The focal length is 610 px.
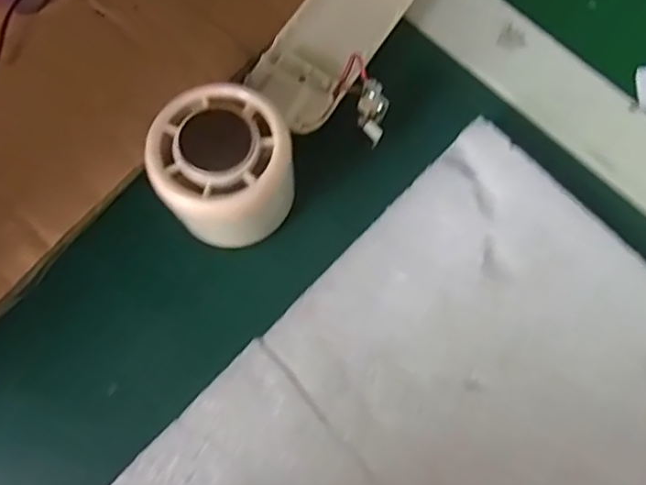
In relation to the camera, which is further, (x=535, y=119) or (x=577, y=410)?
(x=535, y=119)

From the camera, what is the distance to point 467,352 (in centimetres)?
25.7

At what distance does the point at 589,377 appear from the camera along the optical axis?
253mm

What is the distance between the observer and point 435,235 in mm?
266

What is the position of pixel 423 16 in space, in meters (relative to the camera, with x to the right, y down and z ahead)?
(0.052, -0.115, 0.296)

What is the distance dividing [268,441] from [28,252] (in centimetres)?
13.7

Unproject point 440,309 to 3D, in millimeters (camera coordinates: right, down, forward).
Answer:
(51, 28, 261)

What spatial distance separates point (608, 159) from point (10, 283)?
28.2cm

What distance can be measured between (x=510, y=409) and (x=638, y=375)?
0.180ft

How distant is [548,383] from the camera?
0.835 ft

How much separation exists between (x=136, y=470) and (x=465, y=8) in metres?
0.26

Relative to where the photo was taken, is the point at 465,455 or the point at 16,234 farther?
the point at 16,234

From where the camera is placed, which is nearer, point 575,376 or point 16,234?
point 575,376

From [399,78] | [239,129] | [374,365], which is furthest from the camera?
[399,78]

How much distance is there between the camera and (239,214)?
240 millimetres

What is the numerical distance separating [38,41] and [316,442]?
0.779 feet

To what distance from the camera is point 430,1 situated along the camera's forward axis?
0.30 meters

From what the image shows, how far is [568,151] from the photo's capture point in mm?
282

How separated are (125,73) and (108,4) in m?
0.04

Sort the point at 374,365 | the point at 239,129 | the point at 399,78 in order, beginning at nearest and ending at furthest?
the point at 239,129, the point at 374,365, the point at 399,78

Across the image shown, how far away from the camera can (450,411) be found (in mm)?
256

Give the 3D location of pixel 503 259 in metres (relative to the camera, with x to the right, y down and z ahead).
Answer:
(0.078, 0.007, 0.259)

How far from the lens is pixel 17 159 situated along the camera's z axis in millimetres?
295
